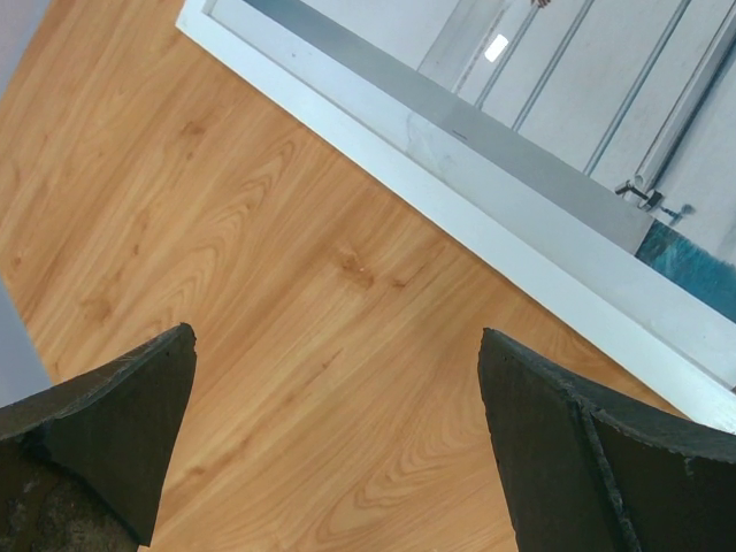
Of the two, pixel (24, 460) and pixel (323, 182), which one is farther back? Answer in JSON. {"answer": "pixel (323, 182)"}
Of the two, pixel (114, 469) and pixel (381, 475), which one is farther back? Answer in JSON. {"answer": "pixel (381, 475)"}
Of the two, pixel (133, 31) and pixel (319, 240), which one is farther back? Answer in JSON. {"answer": "pixel (133, 31)"}
